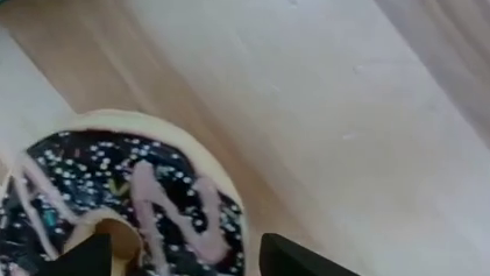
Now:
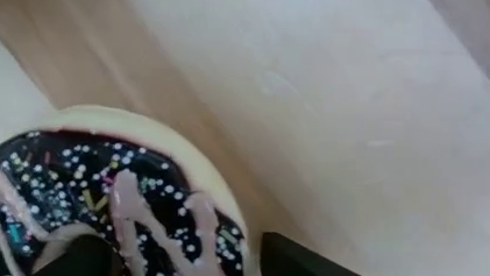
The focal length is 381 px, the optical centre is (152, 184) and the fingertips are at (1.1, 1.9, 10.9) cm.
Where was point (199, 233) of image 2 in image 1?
[205, 210]
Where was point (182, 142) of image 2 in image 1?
[186, 137]
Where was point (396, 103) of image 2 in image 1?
[363, 103]
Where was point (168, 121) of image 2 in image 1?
[173, 120]
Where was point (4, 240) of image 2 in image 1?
[40, 224]
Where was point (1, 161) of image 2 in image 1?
[37, 157]
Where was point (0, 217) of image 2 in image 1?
[36, 204]
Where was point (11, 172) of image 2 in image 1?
[46, 166]
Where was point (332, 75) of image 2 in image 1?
[310, 79]
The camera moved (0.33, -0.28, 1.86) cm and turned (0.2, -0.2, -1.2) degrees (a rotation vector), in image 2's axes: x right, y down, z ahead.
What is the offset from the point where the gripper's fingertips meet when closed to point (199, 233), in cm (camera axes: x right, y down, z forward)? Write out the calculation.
Same point in image 1: (205, 210)
Lens distortion: small
With the camera's turn undone = (205, 210) rotated by (-0.2, 0.2, 1.2) degrees = (206, 212)
Disparity in y = 212 - 233 = -21 px
Pixels from centre = 212 - 184 = 28 px
Depth = (focal length * move down - pixels from centre * move ahead) / disparity = (381 * (-0.28) - 28 * 1.86) / (-21) = (-106.68 - 52.08) / (-21) = -158.76 / (-21) = 7.6 cm
Right of the camera = (x - centre x) * depth / focal length = (199 - 152) * 7.6 / 381 = 0.9 cm
Down from the camera = (y - centre y) * depth / focal length = (233 - 184) * 7.6 / 381 = 1.0 cm
Offset = (right, down, depth) - fingertips = (0.9, 1.0, 7.6) - (1.1, 1.9, 10.9) = (-0.2, -0.9, -3.3) cm
Between the fingers? no
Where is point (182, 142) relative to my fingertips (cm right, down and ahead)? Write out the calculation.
Same point in image 1: (186, 137)
Lens distortion: small
With the camera's turn undone = (186, 137) rotated by (-0.2, 0.2, 1.2) degrees = (188, 139)
Disparity in x = 188 - 182 = 6 px, too small to triangulate
Depth ~ 9.2 cm
Right of the camera = (x - centre x) * depth / focal length = (182 - 152) * 9.2 / 381 = 0.7 cm
Down from the camera = (y - centre y) * depth / focal length = (142 - 184) * 9.2 / 381 = -1.0 cm
Offset = (right, down, depth) - fingertips = (0.7, -1.0, 9.2) - (1.1, 1.9, 10.9) = (-0.4, -2.9, -1.7) cm
Between the fingers? no
